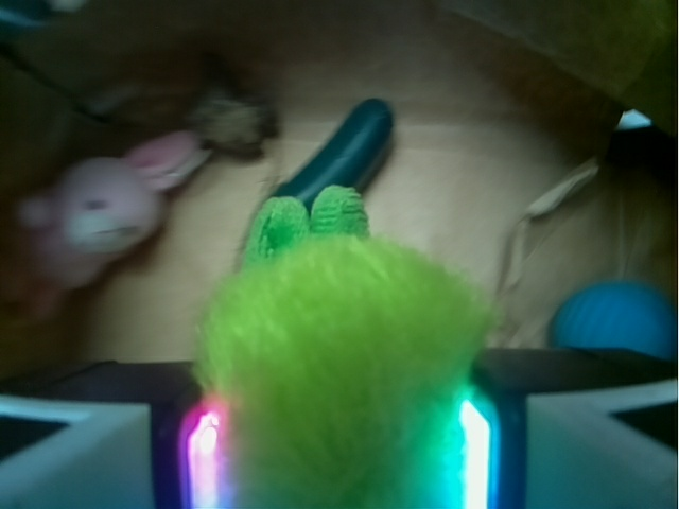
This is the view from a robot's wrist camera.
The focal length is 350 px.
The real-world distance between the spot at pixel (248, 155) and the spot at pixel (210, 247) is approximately 4.7cm.
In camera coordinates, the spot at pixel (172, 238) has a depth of 16.2cm.
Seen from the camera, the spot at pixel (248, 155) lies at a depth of 16.4cm.
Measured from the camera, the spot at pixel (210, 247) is 16.0cm away.
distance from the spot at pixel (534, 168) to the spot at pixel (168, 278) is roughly 17.5cm
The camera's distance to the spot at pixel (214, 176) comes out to 16.4cm.
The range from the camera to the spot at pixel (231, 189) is 16.3cm.
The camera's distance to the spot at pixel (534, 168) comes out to 15.4cm.
